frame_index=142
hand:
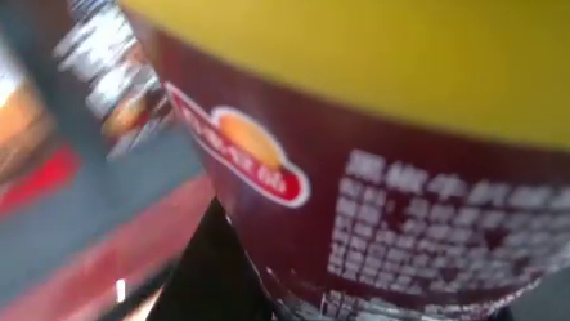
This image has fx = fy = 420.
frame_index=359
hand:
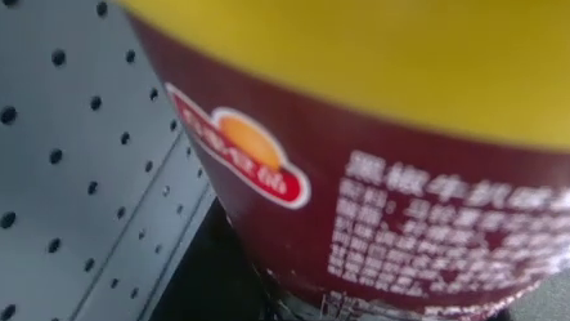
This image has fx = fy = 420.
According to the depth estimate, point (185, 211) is 25 centimeters from the camera.
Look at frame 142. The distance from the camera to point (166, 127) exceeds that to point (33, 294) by 6 centimeters.
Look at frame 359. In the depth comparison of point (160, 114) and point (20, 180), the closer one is point (20, 180).
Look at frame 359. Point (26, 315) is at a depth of 16 centimeters.
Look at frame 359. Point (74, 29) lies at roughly 15 centimeters from the camera.
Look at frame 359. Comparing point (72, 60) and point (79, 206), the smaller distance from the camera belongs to point (72, 60).
